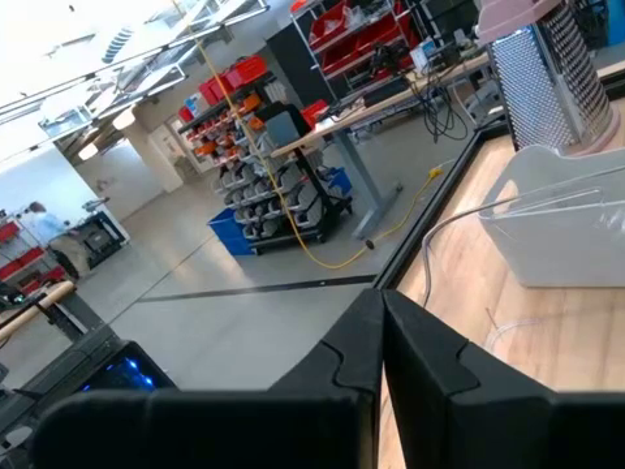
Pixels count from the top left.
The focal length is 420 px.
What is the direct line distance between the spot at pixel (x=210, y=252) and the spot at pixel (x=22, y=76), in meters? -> 2.66 m
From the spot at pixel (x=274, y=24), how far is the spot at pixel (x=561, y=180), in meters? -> 5.50 m
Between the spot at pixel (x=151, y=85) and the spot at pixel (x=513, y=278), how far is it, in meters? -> 5.55 m
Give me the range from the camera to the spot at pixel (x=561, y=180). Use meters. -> 0.43 m
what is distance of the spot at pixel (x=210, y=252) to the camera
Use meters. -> 4.75 m
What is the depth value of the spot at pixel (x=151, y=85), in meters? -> 5.19 m
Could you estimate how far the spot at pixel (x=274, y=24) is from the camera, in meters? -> 5.26 m
